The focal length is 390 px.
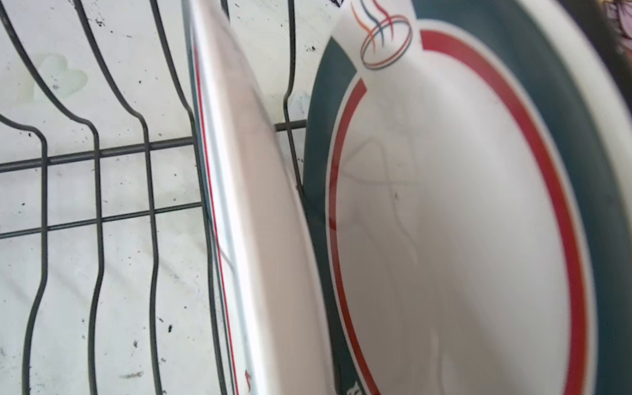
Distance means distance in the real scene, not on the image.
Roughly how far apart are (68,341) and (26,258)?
0.164 feet

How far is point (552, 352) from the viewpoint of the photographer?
0.08 m

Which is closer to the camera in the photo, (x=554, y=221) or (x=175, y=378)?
(x=554, y=221)

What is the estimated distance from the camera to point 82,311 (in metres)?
0.21

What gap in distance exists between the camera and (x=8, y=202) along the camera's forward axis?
0.734 feet

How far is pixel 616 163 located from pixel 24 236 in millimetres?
262

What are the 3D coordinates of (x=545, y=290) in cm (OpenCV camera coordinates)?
(4.8, 1.8, 7.9)

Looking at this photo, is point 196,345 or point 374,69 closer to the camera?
point 374,69

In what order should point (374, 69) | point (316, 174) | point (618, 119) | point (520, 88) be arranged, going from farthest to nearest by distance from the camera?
point (316, 174)
point (374, 69)
point (520, 88)
point (618, 119)

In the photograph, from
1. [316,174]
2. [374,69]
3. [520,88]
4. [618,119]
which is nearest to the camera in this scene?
[618,119]

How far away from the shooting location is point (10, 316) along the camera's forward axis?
203 mm

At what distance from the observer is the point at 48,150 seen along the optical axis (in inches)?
9.31

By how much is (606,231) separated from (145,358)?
0.21 m

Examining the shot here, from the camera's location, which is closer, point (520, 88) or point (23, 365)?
point (520, 88)

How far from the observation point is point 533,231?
0.08m

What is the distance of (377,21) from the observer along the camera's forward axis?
0.12 meters

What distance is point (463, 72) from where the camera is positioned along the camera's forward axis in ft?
0.31

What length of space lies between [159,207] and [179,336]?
0.231ft

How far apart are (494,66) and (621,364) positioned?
2.24 inches

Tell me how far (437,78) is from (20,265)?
0.754ft

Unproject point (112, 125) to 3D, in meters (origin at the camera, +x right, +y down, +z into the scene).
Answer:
(-0.127, -0.041, 0.246)

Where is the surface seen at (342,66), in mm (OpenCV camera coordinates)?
(10, -44, 145)

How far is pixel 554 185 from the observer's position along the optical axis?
0.07 m
